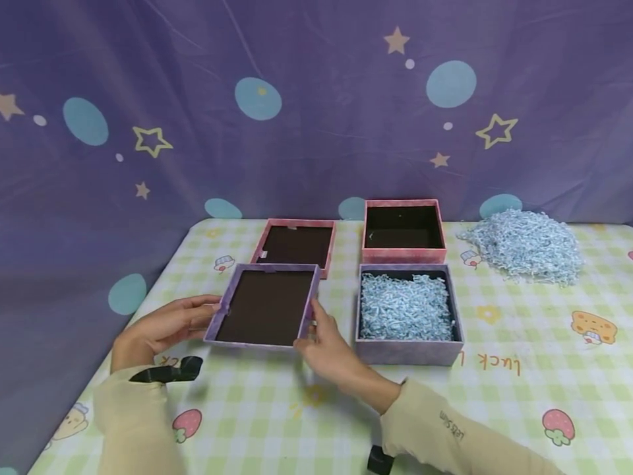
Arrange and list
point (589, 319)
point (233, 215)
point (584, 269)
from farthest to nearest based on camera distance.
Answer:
point (233, 215), point (584, 269), point (589, 319)

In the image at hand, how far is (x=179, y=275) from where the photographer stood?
675mm

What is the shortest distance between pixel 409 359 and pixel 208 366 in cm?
31.5

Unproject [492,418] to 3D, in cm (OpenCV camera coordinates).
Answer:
(24.1, 27.6, 40.3)

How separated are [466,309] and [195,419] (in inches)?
18.04

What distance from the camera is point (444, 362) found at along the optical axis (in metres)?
0.443

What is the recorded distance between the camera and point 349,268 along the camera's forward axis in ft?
2.080

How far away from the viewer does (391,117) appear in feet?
1.690

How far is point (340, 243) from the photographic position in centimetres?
68.8

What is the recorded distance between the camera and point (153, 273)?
2.210 ft

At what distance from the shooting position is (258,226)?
75.1 cm

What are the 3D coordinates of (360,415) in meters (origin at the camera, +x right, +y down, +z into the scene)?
(0.062, 0.275, 0.430)

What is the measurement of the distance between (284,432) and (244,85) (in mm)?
558

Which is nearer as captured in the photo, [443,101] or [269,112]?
[443,101]

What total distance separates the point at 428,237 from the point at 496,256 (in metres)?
0.140

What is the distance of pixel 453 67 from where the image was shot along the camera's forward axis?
17.01 inches

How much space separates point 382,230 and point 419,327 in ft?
0.929

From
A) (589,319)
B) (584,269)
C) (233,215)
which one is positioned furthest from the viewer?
(233,215)

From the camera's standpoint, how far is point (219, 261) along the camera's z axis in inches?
27.14

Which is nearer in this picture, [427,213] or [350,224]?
[427,213]

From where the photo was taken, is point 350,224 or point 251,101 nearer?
point 251,101

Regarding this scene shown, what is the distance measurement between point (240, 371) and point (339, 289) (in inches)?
8.69

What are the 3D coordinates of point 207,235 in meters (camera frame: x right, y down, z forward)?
(-0.241, -0.005, 0.746)
